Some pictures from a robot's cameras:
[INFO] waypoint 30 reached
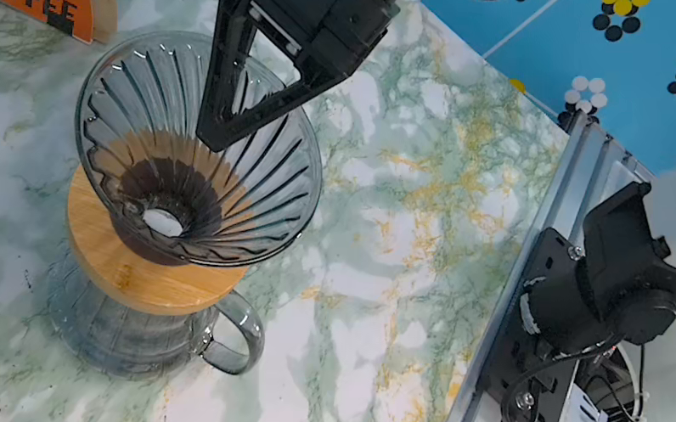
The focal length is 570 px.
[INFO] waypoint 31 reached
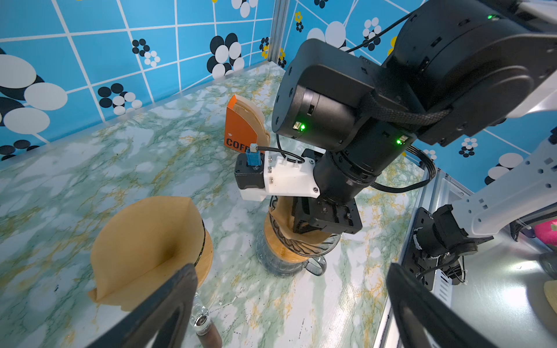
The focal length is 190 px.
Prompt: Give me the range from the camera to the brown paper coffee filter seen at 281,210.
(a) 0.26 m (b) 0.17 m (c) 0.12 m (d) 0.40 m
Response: a

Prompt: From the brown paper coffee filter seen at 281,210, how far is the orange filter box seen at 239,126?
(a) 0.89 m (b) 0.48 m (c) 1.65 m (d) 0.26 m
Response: d

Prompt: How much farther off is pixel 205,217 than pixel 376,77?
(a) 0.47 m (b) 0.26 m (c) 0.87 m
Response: b

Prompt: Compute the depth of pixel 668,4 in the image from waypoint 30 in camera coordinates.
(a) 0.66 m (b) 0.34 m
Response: a

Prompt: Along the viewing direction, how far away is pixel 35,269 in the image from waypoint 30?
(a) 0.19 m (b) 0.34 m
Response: b

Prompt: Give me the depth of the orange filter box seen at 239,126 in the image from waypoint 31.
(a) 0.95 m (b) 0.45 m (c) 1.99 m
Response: b

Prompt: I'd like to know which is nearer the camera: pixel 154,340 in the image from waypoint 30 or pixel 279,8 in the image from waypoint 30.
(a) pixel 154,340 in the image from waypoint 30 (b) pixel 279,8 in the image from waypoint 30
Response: b

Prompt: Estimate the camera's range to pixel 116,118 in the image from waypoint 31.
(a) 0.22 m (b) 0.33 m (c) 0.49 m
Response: c

